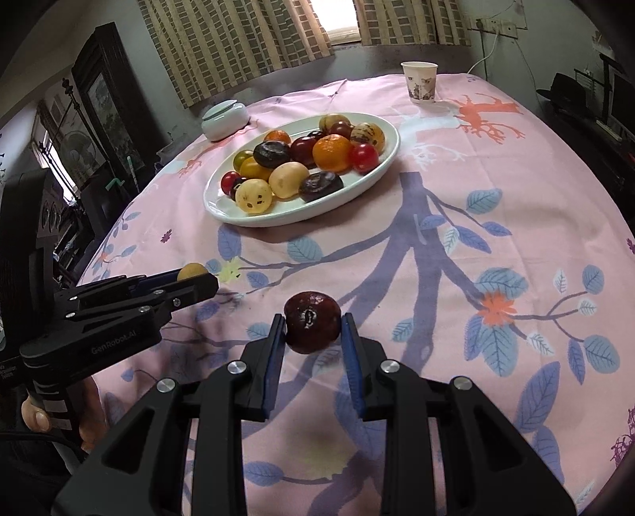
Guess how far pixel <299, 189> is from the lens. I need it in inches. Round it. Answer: 9
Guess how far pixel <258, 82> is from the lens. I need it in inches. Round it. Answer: 41
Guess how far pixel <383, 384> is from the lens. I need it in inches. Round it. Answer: 3
